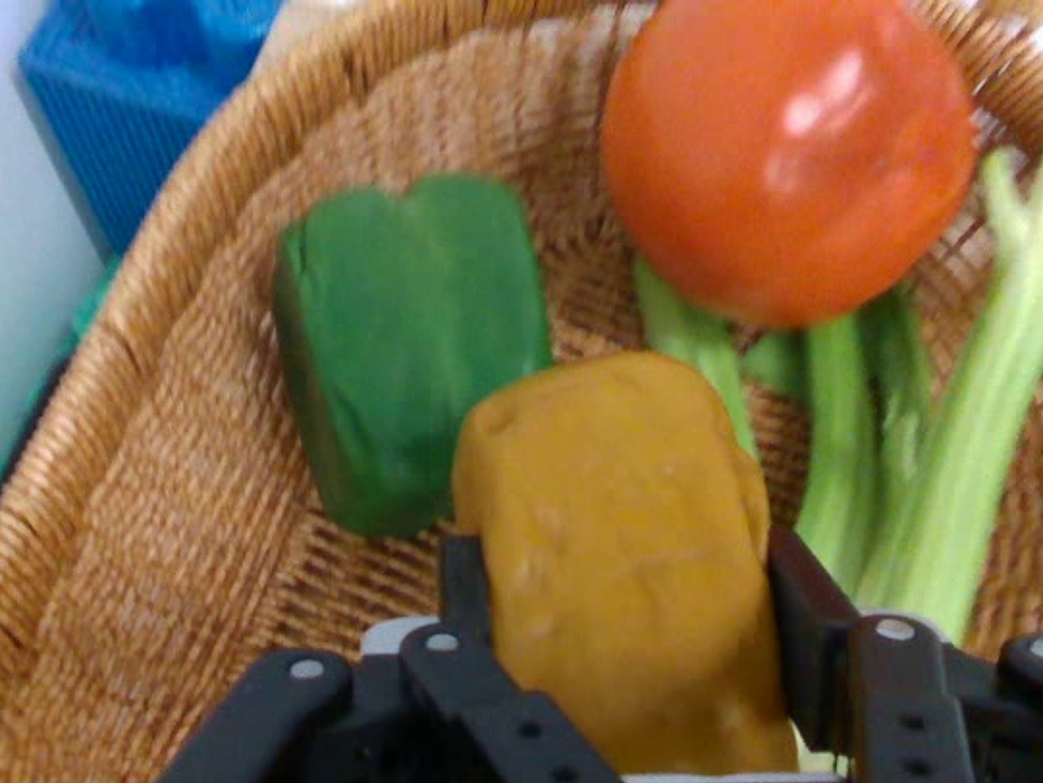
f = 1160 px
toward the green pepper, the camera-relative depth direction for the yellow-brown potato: farther
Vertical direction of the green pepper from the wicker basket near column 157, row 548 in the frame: up
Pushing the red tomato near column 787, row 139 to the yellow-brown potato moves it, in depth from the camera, closer
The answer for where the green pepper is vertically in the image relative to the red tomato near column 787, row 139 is down.
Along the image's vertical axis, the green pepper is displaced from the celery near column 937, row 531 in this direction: up.
